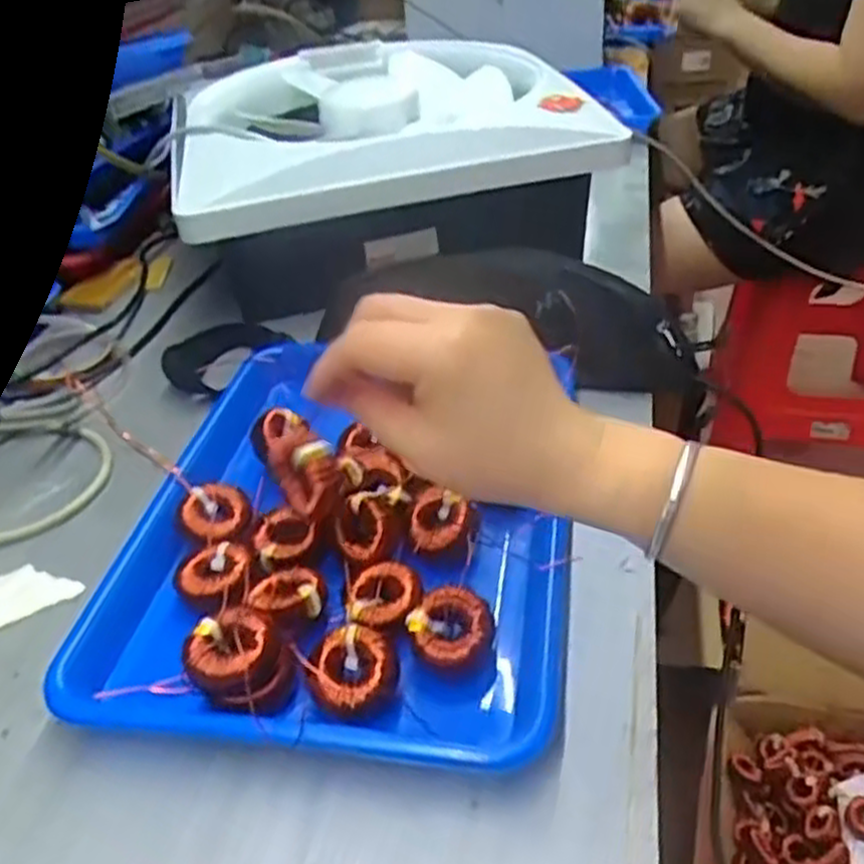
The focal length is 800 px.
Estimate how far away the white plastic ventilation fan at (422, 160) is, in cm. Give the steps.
Opposite edges: (172, 204), (629, 131)
Actual size: about 45.8 cm
Size in pixels = sqrt((629 - 172)^2 + (204 - 131)^2) = 463 px
Depth = focal length * actual size / size in pixels = 800 * 45.8 / 463 = 79.1 cm
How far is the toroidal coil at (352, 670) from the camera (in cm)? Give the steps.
Opposite edges: (352, 622), (352, 718)
Actual size: about 4.6 cm
Size in pixels = 718 - 622 = 96 px
Depth = focal length * actual size / size in pixels = 800 * 4.6 / 96 = 38.3 cm
